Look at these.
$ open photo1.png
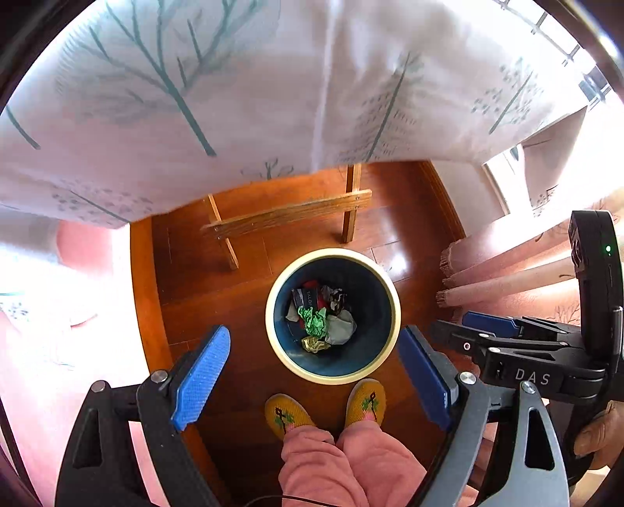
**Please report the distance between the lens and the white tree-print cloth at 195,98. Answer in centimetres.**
7.8

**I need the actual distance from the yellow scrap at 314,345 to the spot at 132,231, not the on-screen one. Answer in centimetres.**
49.4

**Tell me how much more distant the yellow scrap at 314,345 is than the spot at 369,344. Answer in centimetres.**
10.3

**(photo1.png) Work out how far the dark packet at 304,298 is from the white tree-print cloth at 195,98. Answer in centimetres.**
50.8

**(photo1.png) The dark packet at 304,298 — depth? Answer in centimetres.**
56.1

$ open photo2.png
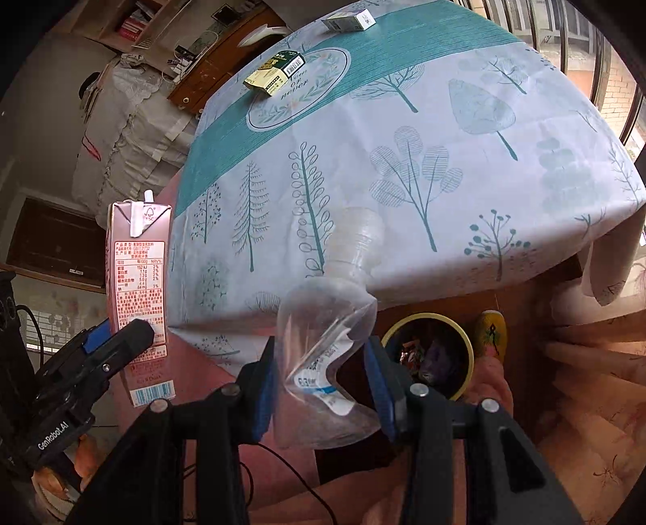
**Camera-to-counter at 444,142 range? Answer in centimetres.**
16.6

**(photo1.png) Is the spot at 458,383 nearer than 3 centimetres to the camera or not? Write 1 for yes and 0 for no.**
0

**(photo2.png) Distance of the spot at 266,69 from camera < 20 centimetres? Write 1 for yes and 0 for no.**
0

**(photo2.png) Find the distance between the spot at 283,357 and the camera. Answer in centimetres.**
10.6

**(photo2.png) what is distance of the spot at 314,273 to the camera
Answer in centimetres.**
21.2

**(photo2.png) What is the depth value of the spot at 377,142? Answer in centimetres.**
20.1

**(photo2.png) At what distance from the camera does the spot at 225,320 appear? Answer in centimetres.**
28.9

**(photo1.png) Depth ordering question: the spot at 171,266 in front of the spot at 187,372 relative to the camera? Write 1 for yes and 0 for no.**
0

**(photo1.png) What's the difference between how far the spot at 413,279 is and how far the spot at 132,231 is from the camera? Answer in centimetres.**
29.5

